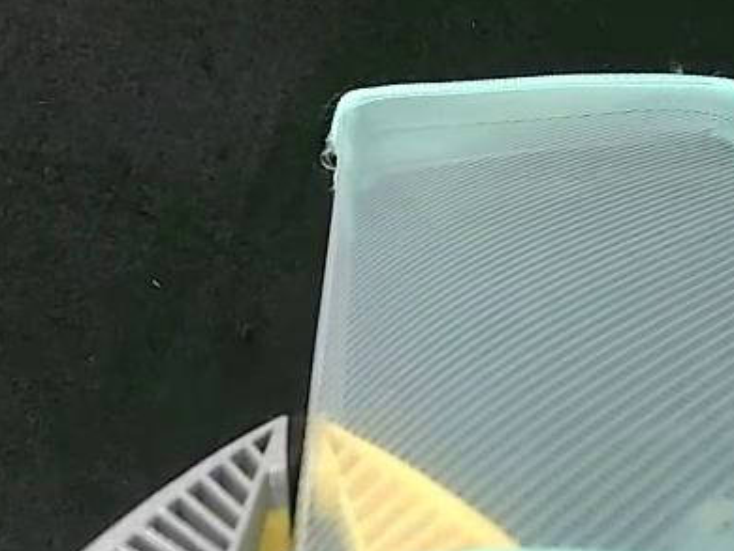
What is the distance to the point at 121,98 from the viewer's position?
22.5cm

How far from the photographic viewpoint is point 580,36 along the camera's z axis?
23.8cm

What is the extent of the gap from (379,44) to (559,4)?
2.02 inches

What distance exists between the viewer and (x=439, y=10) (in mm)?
236

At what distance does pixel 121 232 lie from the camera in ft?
0.73

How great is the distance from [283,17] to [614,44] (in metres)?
0.09

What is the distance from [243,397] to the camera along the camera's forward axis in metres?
0.22

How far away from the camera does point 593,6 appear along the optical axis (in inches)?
9.44

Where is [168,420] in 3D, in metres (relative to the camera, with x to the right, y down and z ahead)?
(-0.051, 0.037, 0.218)

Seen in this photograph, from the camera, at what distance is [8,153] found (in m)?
0.22

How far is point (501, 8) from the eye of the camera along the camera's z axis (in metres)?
0.24

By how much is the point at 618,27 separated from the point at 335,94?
80 mm

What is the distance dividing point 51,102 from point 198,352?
0.248 feet

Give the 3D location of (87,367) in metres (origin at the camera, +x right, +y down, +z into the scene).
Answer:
(-0.072, 0.024, 0.218)

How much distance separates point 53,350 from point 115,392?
0.02m

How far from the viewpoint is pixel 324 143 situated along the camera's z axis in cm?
23.0

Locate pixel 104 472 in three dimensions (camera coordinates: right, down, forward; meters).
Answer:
(-0.067, 0.050, 0.215)

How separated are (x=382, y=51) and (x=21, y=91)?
95 mm
